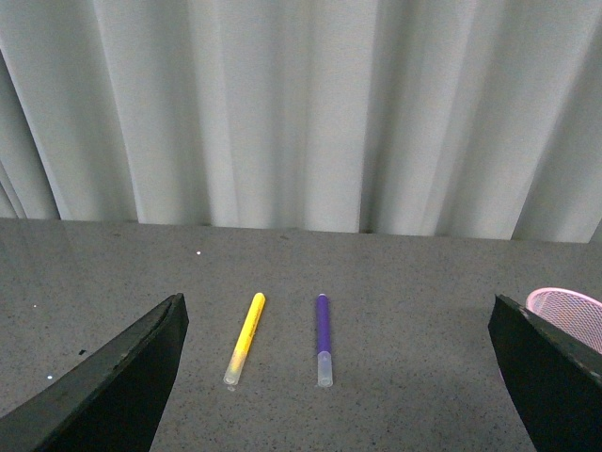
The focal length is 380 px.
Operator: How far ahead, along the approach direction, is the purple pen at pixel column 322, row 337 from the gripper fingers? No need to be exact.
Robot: 0.24m along the approach axis.
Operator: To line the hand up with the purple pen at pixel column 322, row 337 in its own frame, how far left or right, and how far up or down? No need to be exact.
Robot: Move the gripper 0.02m right and 0.26m down.
